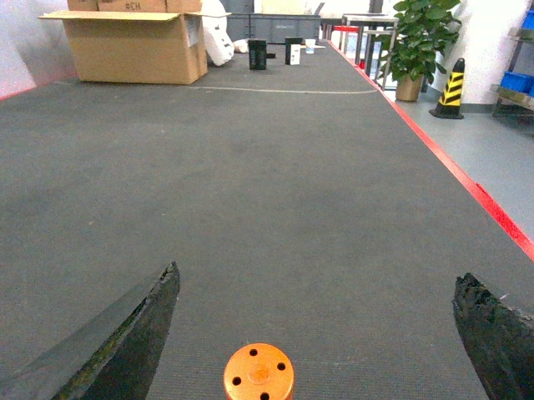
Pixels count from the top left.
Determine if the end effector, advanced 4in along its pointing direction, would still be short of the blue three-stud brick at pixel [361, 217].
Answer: I can't see the blue three-stud brick here.
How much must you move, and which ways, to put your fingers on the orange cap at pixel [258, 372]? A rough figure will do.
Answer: 1in to the left, then 5in down, then 2in forward
